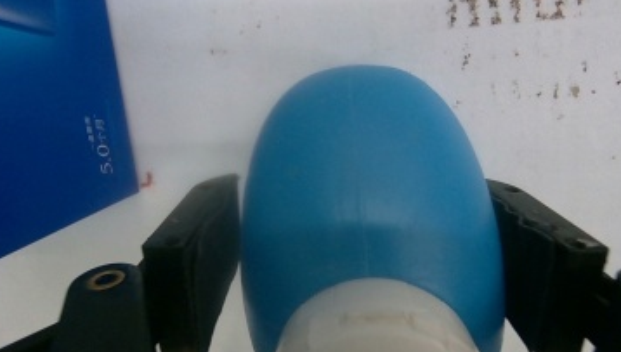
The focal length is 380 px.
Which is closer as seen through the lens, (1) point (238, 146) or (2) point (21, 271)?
(1) point (238, 146)

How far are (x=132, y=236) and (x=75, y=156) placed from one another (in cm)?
8.2

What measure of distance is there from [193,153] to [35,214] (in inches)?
3.60

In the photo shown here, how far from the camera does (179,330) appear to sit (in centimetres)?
7.4

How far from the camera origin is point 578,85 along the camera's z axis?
0.679 feet

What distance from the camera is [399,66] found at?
0.701 feet

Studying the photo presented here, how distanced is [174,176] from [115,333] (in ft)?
0.654

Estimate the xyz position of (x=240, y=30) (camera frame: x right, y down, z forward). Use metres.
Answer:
(-0.041, -0.085, 0.217)

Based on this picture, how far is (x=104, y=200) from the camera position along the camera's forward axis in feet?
0.691

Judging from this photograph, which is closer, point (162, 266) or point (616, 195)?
point (162, 266)

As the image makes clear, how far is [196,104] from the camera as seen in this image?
230mm

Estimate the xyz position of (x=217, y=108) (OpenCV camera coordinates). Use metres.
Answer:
(-0.057, -0.041, 0.229)

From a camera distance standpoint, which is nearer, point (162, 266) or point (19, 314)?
point (162, 266)

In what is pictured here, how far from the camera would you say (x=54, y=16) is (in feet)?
0.590

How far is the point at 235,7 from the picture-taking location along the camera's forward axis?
0.704ft

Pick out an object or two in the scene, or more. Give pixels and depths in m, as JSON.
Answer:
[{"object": "white paper sheet", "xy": [554, 141], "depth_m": 0.215}, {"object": "blue cardboard box", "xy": [25, 115], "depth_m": 0.163}]

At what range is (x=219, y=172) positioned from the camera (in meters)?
0.239
